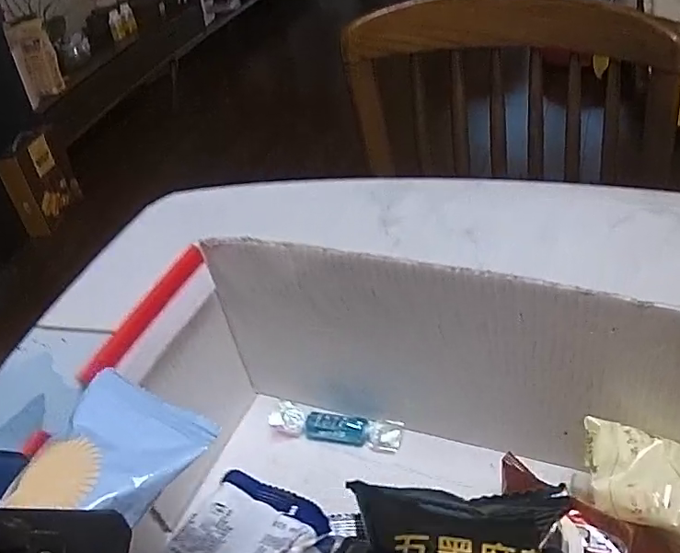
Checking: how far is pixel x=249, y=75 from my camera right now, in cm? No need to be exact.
approx. 299 cm
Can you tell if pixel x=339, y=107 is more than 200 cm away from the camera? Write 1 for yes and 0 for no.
1
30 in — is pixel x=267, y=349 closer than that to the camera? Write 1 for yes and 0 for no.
1
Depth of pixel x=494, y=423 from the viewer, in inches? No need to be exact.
approx. 12 in
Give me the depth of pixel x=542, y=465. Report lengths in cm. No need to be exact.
approx. 31 cm
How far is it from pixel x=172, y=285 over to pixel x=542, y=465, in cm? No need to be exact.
approx. 20 cm
